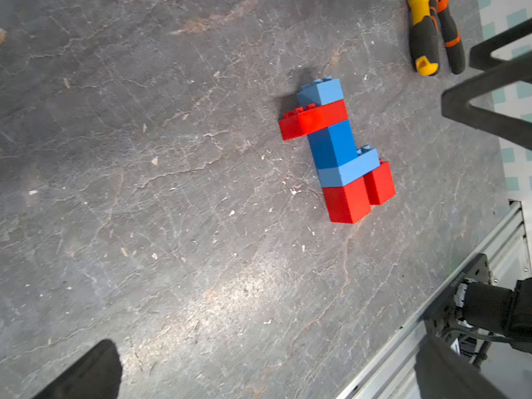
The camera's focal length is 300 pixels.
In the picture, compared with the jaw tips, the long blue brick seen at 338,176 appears higher.
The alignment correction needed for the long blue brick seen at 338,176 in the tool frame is 0.074 m right and 0.036 m down.
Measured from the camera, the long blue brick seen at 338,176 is 0.299 m away.
